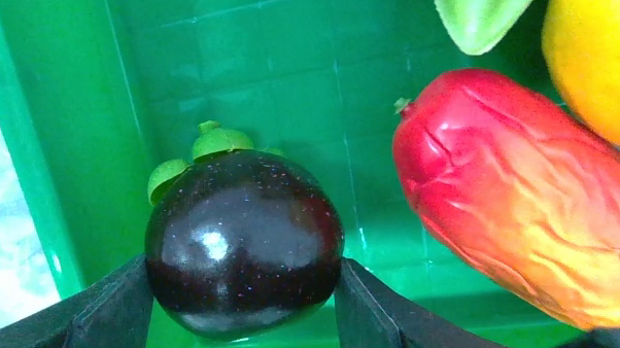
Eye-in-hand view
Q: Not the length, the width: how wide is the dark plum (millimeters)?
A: Roughly 60 millimetres
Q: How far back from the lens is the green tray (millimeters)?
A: Roughly 174 millimetres
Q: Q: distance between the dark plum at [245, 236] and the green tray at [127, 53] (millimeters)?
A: Roughly 97 millimetres
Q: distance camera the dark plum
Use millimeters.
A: Roughly 125 millimetres
